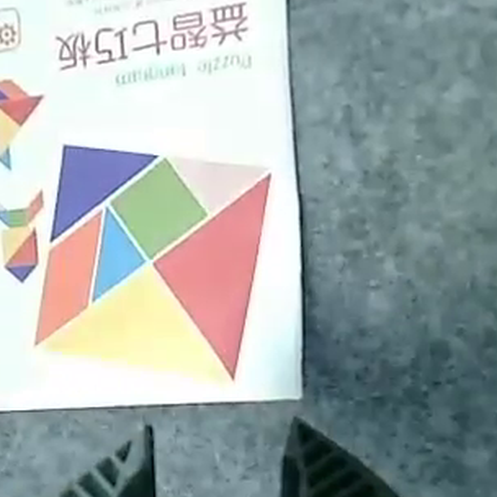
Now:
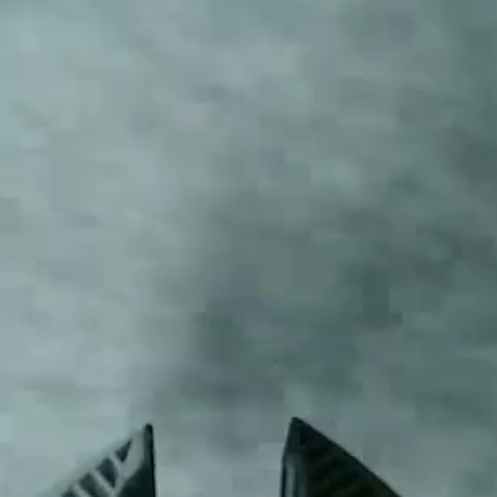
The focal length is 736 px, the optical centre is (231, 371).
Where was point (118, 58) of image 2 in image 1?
out of view
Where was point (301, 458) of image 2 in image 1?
on the gripper
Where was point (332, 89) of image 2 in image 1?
out of view
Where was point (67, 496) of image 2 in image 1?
on the gripper
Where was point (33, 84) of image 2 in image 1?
out of view
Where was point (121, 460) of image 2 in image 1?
on the gripper
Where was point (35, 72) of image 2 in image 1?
out of view
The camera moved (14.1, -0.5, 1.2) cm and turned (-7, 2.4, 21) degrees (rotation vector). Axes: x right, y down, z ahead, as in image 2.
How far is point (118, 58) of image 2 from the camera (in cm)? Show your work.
Same point in image 1: out of view, so can't triangulate
Depth by eye ≈ 11.9 cm
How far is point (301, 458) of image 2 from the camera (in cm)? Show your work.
Same point in image 1: it moves with the camera, so can't triangulate
Depth by eye ≈ 11.6 cm
